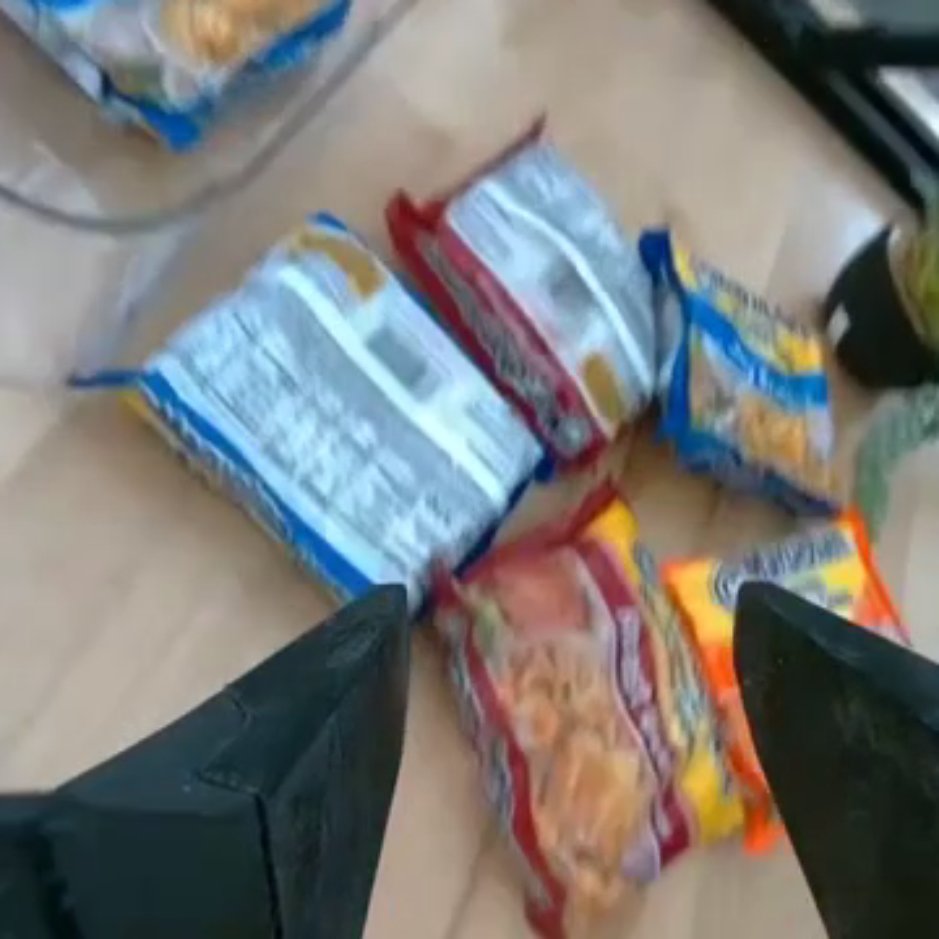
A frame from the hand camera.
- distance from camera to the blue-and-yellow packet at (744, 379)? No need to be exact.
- 37 centimeters
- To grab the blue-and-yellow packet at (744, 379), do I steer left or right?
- right
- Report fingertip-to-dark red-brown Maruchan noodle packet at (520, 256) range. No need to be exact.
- 25 centimeters
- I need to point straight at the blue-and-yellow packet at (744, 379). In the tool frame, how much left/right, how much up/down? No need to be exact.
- 10 centimeters right and 3 centimeters down
